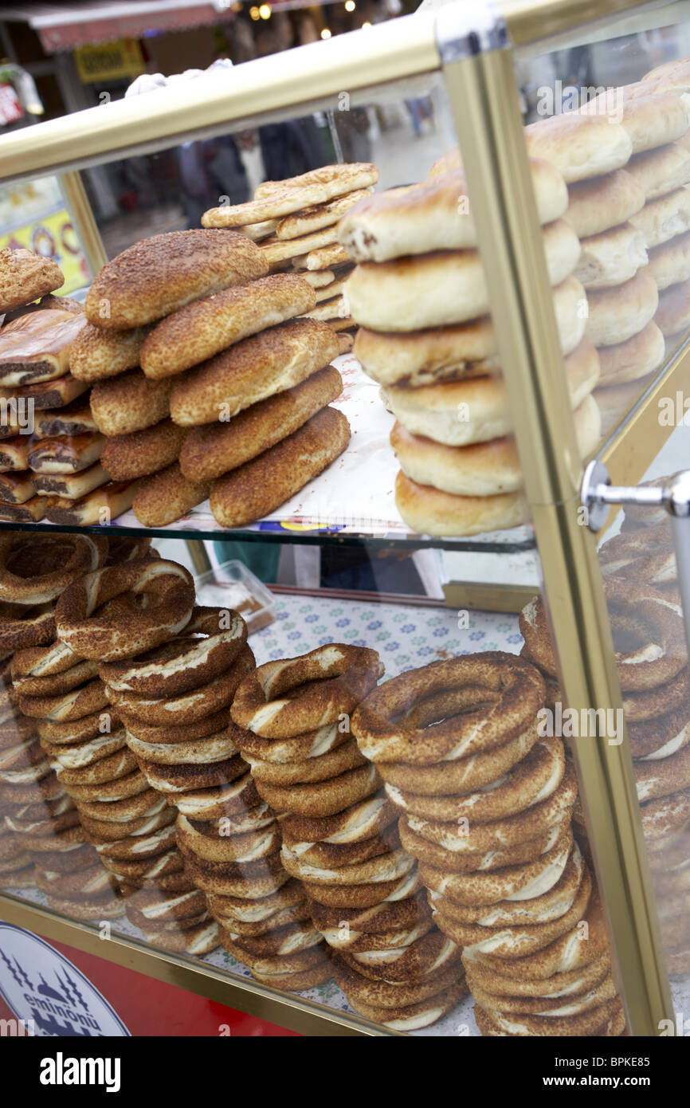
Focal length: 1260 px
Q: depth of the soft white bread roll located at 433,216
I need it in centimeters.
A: 71.2 cm
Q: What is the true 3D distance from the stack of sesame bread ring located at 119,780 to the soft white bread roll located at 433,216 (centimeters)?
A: 67.0 cm
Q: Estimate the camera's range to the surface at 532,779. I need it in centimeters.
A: 89.1 cm
